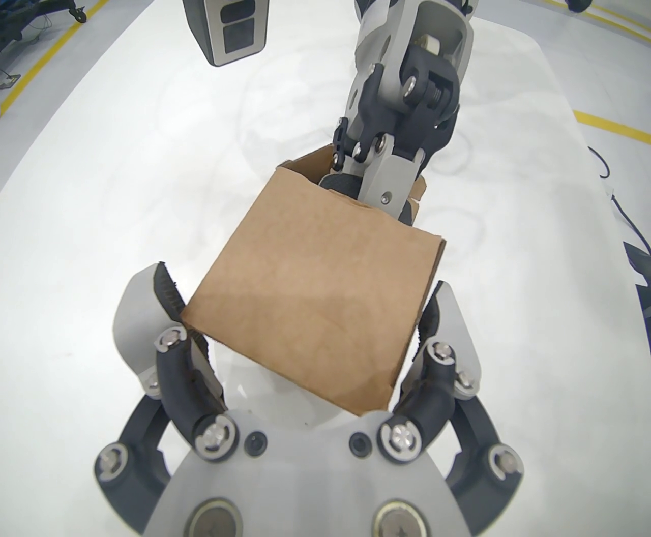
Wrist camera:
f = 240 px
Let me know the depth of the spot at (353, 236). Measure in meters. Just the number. 0.103
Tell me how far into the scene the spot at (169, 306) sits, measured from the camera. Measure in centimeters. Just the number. 8.6
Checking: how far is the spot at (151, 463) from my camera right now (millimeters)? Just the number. 65
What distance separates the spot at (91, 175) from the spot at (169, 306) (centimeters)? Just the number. 20.9
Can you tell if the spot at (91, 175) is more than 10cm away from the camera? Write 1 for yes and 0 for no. 1
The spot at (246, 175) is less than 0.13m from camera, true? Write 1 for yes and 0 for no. 0
